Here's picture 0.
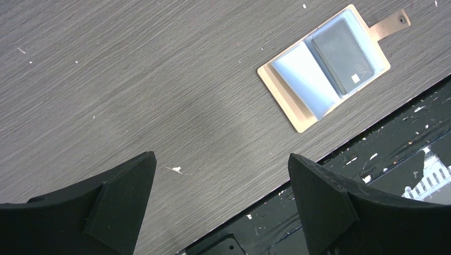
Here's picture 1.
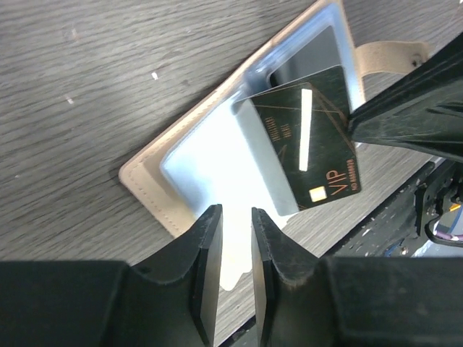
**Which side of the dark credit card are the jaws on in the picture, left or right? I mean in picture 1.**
left

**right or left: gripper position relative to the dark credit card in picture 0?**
left

